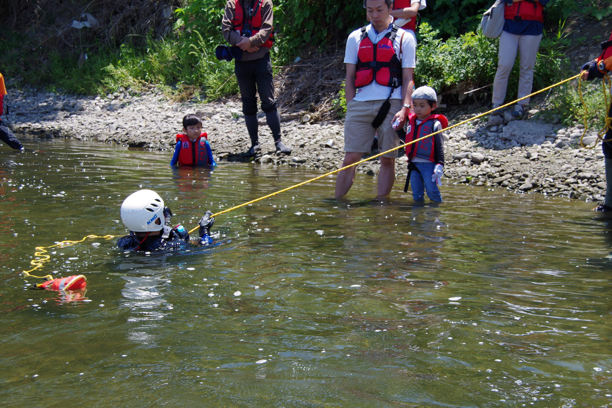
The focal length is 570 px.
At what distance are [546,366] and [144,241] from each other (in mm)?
3659

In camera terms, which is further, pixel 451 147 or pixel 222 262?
pixel 451 147

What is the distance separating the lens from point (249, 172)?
989cm

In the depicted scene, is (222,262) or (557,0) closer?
(222,262)

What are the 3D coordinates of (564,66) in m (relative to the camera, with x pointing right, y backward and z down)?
(4.62, -10.18, -2.46)

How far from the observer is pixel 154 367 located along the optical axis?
9.64 feet

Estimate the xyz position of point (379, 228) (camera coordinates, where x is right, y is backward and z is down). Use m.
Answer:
(0.77, -5.98, 0.25)

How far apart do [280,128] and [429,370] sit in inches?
383

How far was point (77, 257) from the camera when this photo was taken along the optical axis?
5075mm

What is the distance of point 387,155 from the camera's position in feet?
23.3

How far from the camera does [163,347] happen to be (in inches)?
125

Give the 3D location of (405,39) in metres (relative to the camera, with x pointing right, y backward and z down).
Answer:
(1.12, -6.46, -1.87)

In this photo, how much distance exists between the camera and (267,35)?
983 cm

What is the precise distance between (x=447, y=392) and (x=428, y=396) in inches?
4.1

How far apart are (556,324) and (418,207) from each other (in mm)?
3594

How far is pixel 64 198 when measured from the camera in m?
7.38

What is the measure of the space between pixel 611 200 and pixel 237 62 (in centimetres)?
651

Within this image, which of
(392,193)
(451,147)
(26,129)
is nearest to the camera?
(392,193)

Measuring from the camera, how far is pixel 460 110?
10944 mm

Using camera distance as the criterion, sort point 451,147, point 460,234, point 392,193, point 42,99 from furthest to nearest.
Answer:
point 42,99
point 451,147
point 392,193
point 460,234

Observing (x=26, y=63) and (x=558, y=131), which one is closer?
(x=558, y=131)

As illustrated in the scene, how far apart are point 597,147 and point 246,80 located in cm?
590

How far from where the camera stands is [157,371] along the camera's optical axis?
2890mm
